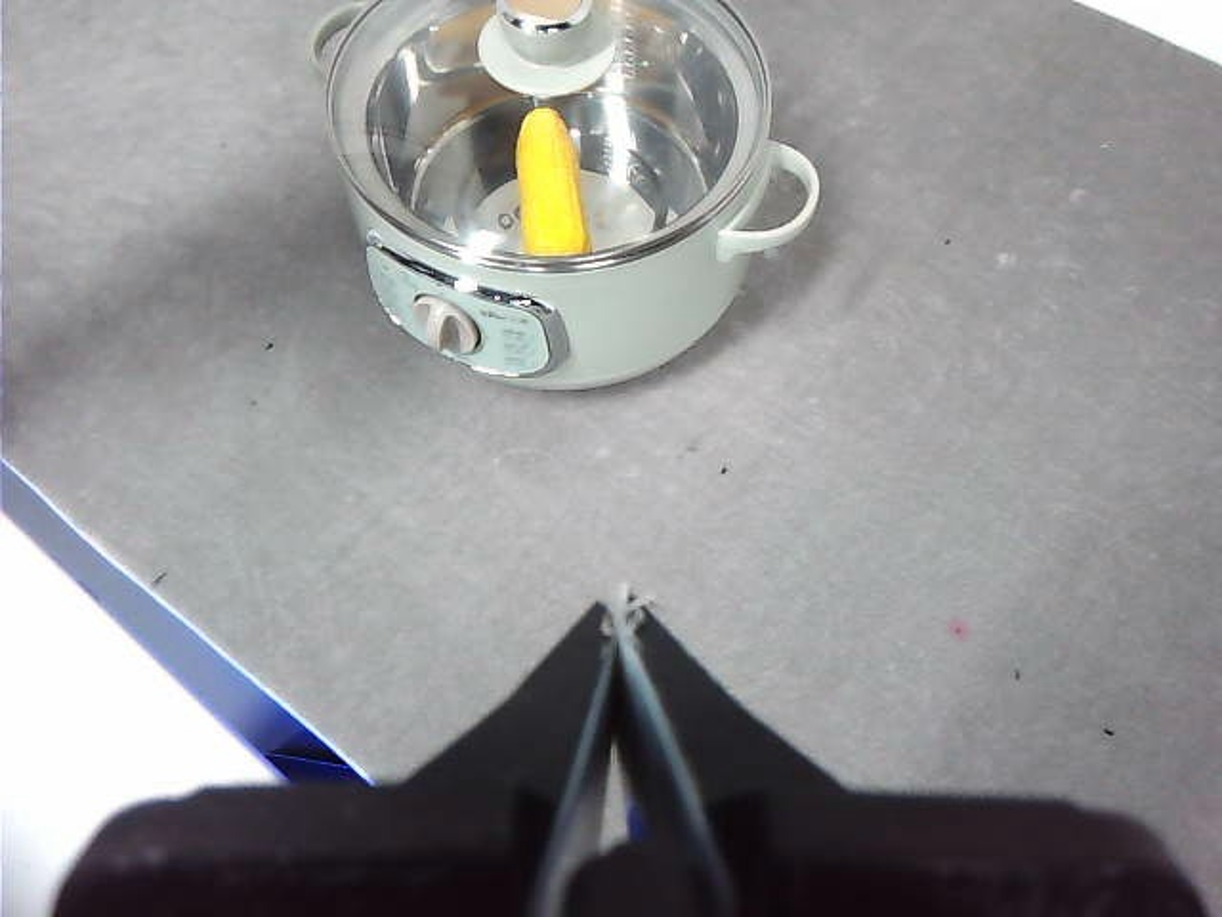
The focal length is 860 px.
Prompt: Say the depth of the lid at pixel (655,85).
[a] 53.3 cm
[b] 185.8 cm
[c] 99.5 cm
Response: [a] 53.3 cm

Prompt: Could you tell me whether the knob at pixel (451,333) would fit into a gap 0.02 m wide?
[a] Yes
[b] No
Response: [b] No

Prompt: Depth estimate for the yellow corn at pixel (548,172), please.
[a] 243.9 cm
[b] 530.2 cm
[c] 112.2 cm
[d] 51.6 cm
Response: [d] 51.6 cm

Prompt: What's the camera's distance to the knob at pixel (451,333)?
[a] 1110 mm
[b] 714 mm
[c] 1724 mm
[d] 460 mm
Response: [d] 460 mm

